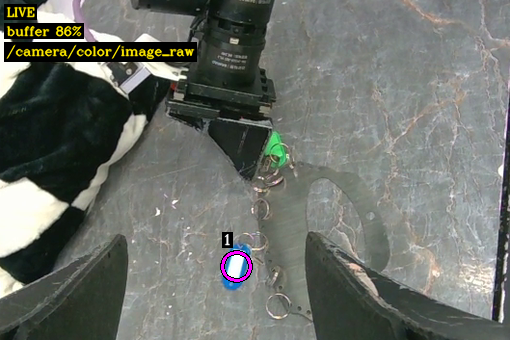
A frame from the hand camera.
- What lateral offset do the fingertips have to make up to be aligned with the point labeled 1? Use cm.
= 2.0 to the right
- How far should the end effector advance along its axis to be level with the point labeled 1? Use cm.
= 13.3
